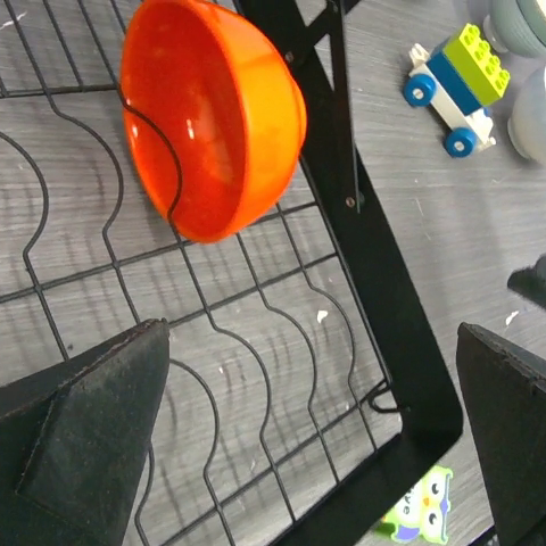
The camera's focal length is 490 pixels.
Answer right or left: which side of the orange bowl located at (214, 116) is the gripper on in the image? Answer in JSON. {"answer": "right"}
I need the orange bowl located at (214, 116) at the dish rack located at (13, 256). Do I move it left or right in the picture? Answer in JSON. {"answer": "left"}
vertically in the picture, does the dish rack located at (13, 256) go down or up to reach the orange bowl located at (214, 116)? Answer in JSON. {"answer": "up"}
